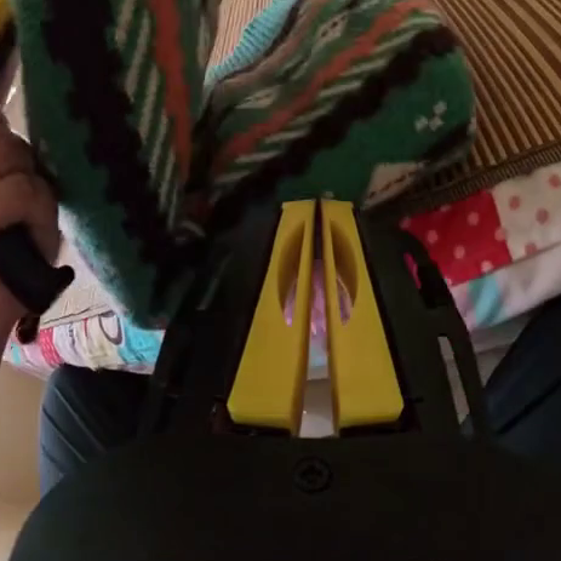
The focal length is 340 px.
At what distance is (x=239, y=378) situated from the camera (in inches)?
2.80

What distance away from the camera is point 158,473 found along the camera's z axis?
52 mm

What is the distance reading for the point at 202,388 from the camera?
2.74 inches

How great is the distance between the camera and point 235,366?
73mm

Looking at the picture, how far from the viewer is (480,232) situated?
0.707 feet

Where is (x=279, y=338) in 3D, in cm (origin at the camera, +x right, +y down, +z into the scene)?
(0.0, 1.3, 7.8)

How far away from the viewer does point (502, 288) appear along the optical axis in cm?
20.9

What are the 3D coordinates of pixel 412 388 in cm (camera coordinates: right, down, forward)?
(2.7, 2.3, 6.6)

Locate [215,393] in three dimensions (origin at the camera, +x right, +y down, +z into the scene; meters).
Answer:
(-0.014, 0.023, 0.069)

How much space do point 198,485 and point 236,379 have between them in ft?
0.080

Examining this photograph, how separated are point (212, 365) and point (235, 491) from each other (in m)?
0.029

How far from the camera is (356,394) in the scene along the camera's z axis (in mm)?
67

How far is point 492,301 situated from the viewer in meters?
0.212

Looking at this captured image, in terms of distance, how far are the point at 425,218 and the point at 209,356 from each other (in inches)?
8.45

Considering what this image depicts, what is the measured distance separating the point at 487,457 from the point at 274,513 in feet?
0.119

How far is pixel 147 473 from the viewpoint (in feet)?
0.171
